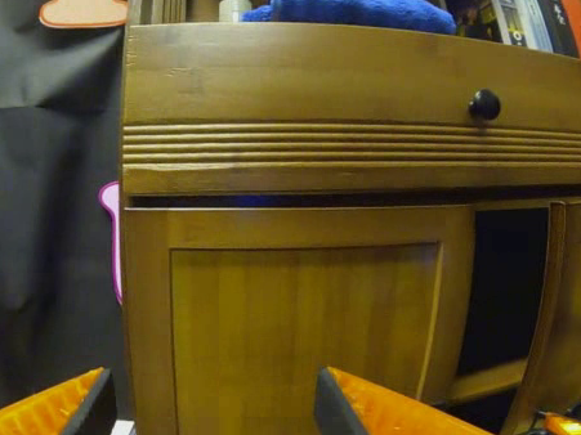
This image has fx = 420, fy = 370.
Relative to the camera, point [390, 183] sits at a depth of 290 mm.
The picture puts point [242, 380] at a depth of 304 mm.
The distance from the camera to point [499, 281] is 328 mm.
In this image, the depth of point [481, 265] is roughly 321 mm.
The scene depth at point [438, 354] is 328 mm.
